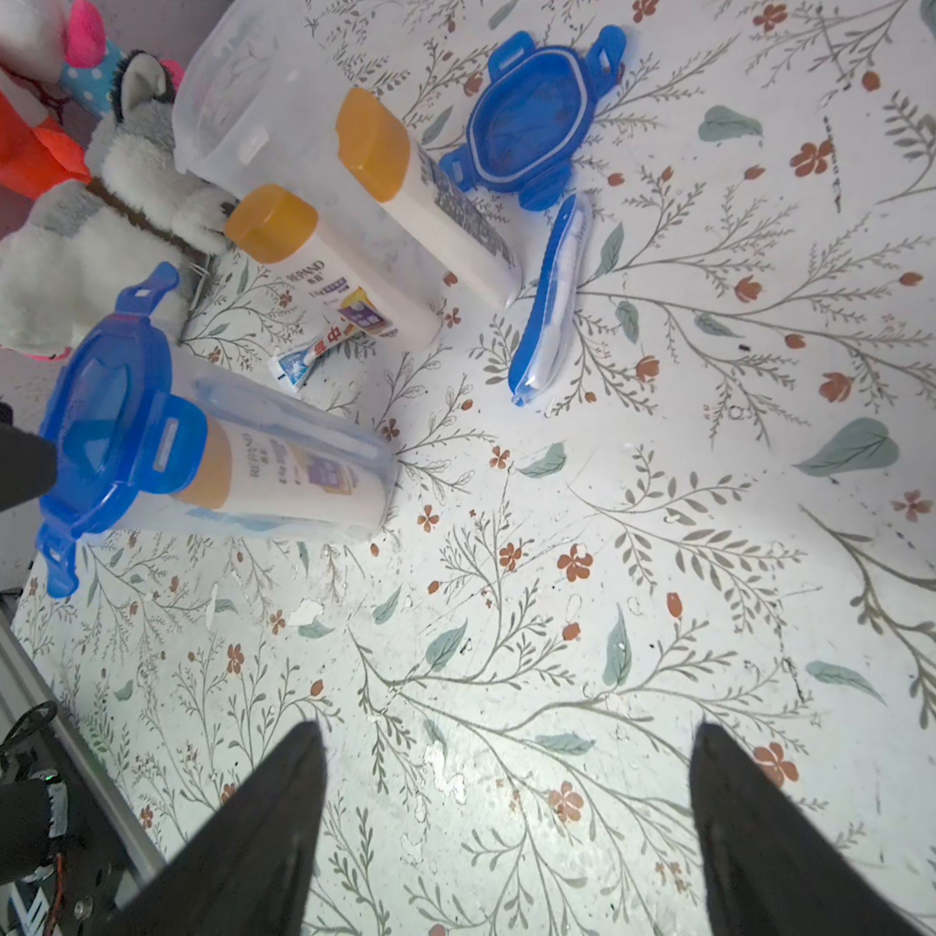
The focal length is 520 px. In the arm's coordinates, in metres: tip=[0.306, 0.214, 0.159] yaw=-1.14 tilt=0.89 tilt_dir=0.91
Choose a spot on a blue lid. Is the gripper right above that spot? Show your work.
Blue lid: pixel (125, 434)
Where the gripper would land: (686, 688)
Gap right in the picture ≈ -0.158 m
Gap up in the picture ≈ 0.084 m
Picture right, in the arm's axes = (cos(yaw), sin(yaw)) = (cos(-1.14), sin(-1.14)) = (0.418, -0.909)
Picture up, in the arm's axes = (-sin(yaw), cos(yaw)) = (0.909, 0.418)
Move = gap right × picture right + gap up × picture up = -0.158 × (0.418, -0.909) + 0.084 × (0.909, 0.418) = (0.010, 0.179) m
New position = tip + move = (0.306, 0.214) + (0.010, 0.179) = (0.316, 0.393) m
Distance to move = √(0.010² + 0.179²) = 0.179 m
Lined up (within 0.02 m)? 0.179 ≥ 0.02, so no
